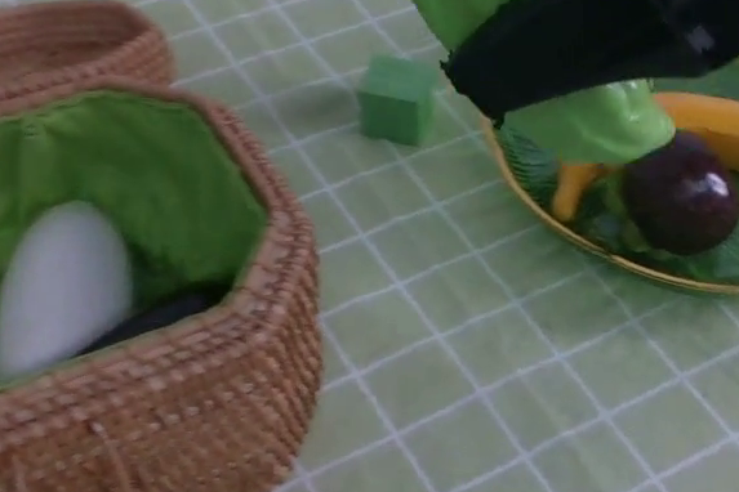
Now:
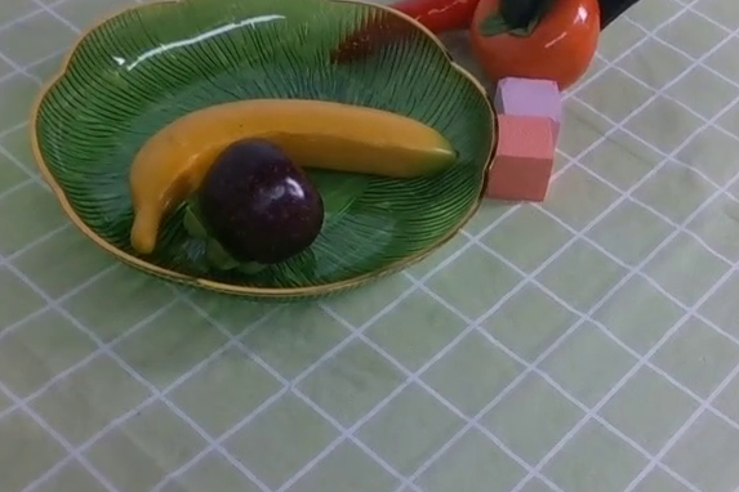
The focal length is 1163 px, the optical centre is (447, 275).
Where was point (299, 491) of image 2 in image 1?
[680, 480]
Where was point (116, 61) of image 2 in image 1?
hidden
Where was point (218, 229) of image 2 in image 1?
[637, 212]
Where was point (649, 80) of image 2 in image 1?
out of view
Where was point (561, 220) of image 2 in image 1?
out of view
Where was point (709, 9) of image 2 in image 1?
out of view
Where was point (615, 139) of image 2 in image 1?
out of view
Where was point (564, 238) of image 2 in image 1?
out of view
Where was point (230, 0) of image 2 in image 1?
out of view
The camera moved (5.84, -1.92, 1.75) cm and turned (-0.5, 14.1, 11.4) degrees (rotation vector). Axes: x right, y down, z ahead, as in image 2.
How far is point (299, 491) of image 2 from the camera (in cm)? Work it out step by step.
Same point in image 1: (680, 480)
Lens distortion: small
Corrected for the turn = (680, 480) rotated by (0.5, -14.1, -11.4) degrees = (426, 444)
Disparity in x = 426 - 299 = 127 px
Pixels from centre = 426 - 447 = -21 px
Depth = (focal length * move right - pixels from centre * move ahead) / disparity = (1163 * 5.84 - (-21) * 1.75) / 127 = (6791.92 - (-36.75)) / 127 = 6828.67 / 127 = 53.8 cm
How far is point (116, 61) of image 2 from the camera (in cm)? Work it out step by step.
Same point in image 1: hidden, so can't triangulate
Estimated depth ~ 67.1 cm
